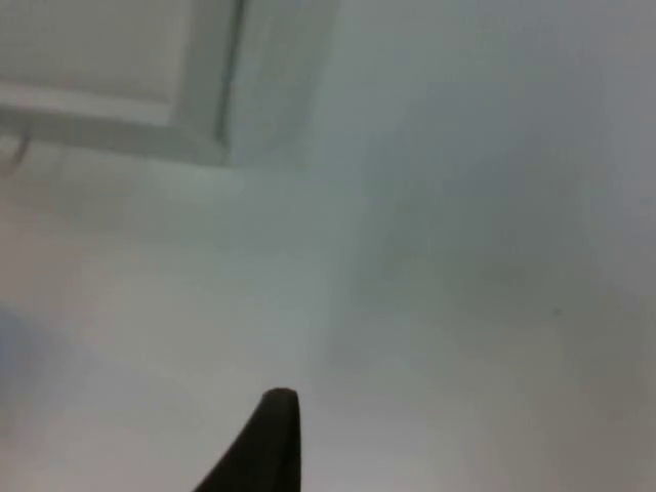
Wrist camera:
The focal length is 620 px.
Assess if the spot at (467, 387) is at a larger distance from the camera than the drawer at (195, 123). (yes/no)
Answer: no
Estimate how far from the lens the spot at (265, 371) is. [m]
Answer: 0.335 meters
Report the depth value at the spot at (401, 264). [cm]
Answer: 33.9 centimeters
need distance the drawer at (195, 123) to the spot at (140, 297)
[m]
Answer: 0.107 meters
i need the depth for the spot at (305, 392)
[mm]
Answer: 329 millimeters
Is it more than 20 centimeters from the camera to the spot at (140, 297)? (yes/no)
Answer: yes
